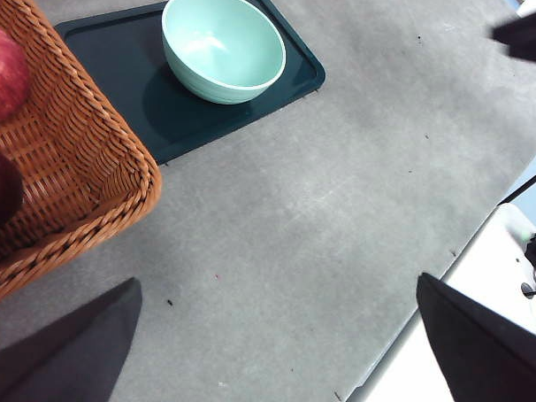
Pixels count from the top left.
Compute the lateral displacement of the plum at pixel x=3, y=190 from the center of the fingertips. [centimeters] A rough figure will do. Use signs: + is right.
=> -17
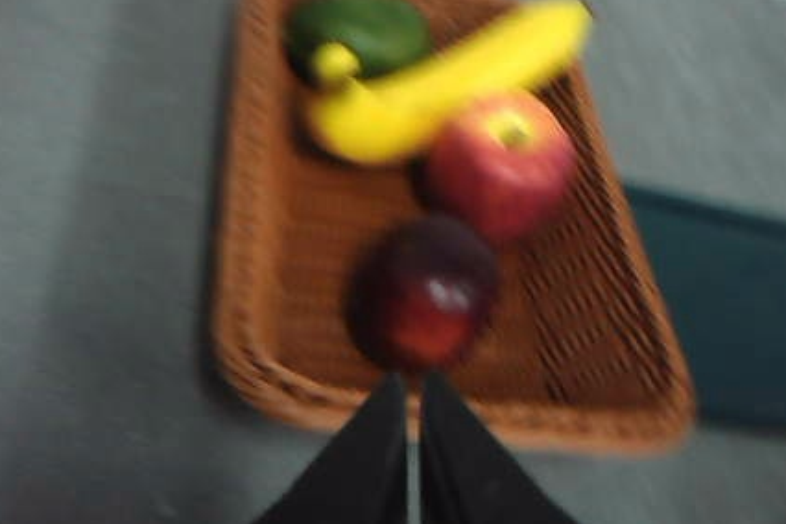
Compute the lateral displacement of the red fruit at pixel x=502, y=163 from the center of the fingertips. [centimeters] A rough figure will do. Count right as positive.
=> 4
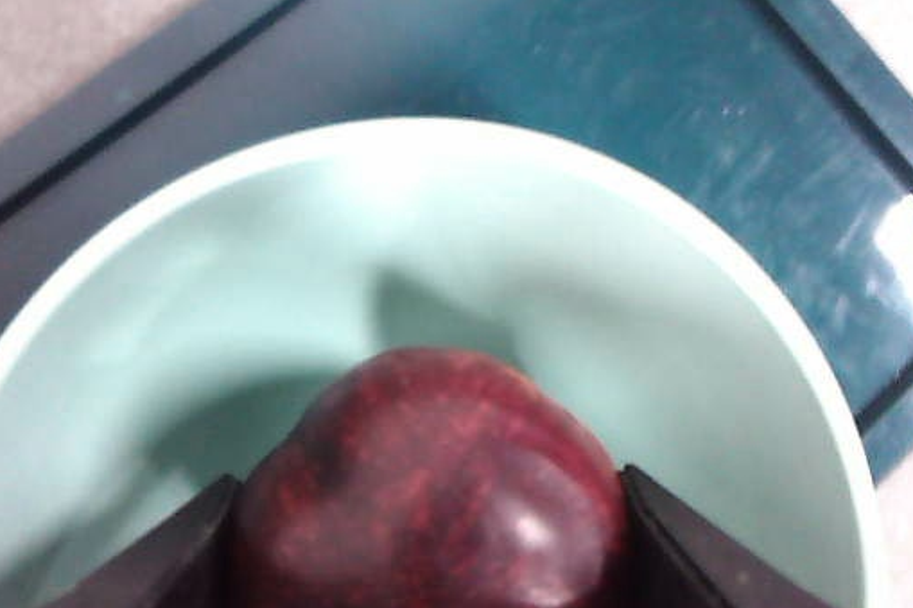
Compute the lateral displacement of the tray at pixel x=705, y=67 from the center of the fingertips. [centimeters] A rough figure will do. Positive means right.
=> 6
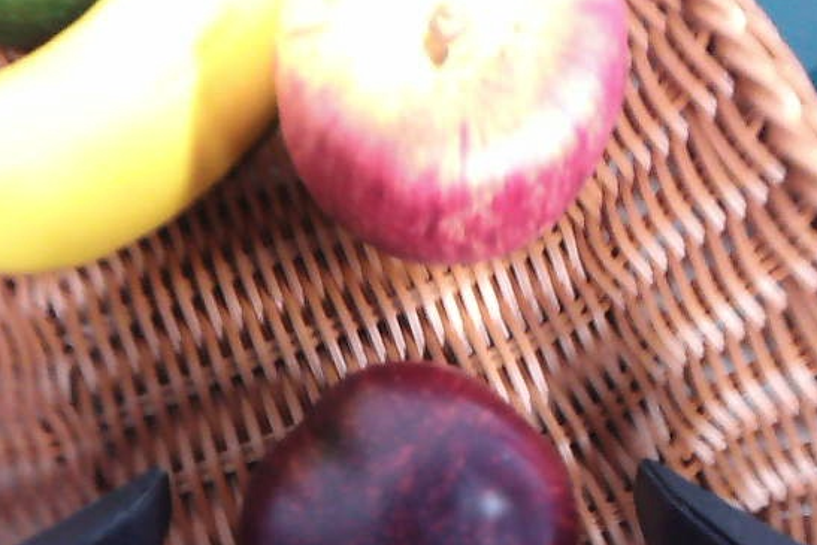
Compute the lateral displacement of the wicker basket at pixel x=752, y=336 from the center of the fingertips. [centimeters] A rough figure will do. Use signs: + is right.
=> 7
